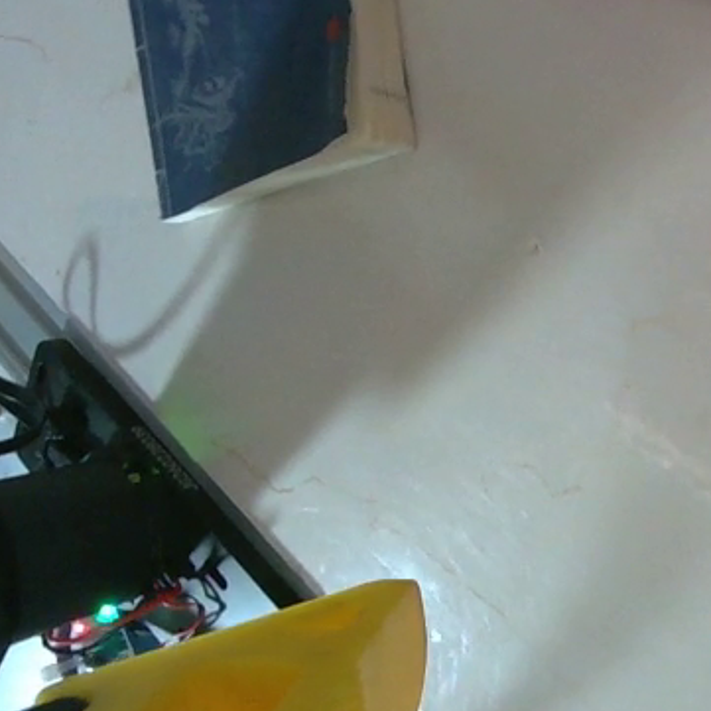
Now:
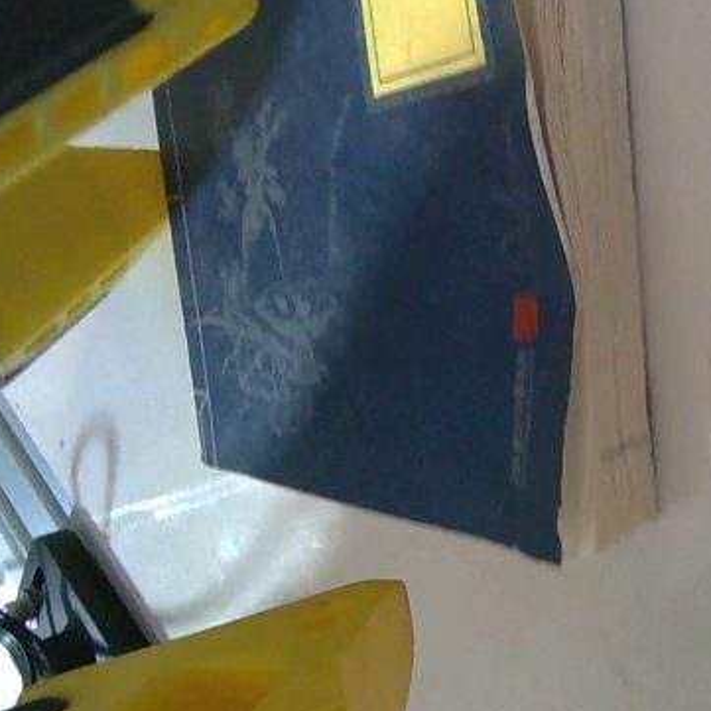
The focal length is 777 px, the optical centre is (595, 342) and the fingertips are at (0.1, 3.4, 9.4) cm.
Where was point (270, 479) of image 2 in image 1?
[204, 200]
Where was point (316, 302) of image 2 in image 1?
[228, 75]
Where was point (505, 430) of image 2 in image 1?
[323, 90]
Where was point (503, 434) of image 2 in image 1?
[323, 92]
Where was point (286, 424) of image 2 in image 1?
[213, 161]
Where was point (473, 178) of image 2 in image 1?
out of view
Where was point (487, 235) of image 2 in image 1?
out of view
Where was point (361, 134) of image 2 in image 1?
out of view
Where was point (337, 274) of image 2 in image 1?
[239, 52]
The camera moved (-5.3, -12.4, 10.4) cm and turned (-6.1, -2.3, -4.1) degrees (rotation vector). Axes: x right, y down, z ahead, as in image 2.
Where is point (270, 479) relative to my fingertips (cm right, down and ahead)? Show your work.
Same point in image 1: (204, 200)
Lens distortion: small
Corrected for the turn = (204, 200) rotated by (6.1, 2.3, 4.1) degrees = (246, 89)
Disparity in y = 89 − 479 = -390 px
Pixels from centre = 89 − 342 = -253 px
Depth = (focal length × move down − pixels from centre × move ahead) ÷ disparity = (777 × (-12.4) − (-253) × 10.4) ÷ (-390) = (-9634.8 − (-2631.2)) ÷ (-390) = -7003.6 ÷ (-390) = 18.0 cm
Right of the camera = (x − centre x) × depth ÷ focal length = (270 − 595) × 18.0 ÷ 777 = -7.5 cm
Down from the camera = (y − centre y) × depth ÷ focal length = (479 − 342) × 18.0 ÷ 777 = 3.2 cm
From the fingertips = (right, down, depth) − fingertips = (-7.5, 3.2, 18.0) − (0.1, 3.4, 9.4) = (-7.6, -0.2, 8.6) cm
Between the fingers? no
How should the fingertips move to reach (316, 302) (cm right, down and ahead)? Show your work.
Same point in image 1: (228, 75)
Lens distortion: small
Corrected for the turn = (228, 75) rotated by (6.1, 2.3, 4.1) degrees = (273, -41)
Disparity in y = -41 − 302 = -343 px
Pixels from centre = -41 − 342 = -383 px
Depth = (focal length × move down − pixels from centre × move ahead) ÷ disparity = (777 × (-12.4) − (-383) × 10.4) ÷ (-343) = (-9634.8 − (-3983.2)) ÷ (-343) = -5651.6 ÷ (-343) = 16.5 cm
Right of the camera = (x − centre x) × depth ÷ focal length = (316 − 595) × 16.5 ÷ 777 = -5.9 cm
Down from the camera = (y − centre y) × depth ÷ focal length = (302 − 342) × 16.5 ÷ 777 = -0.8 cm
From the fingertips = (right, down, depth) − fingertips = (-5.9, -0.8, 16.5) − (0.1, 3.4, 9.4) = (-6.0, -4.2, 7.1) cm
Between the fingers? no
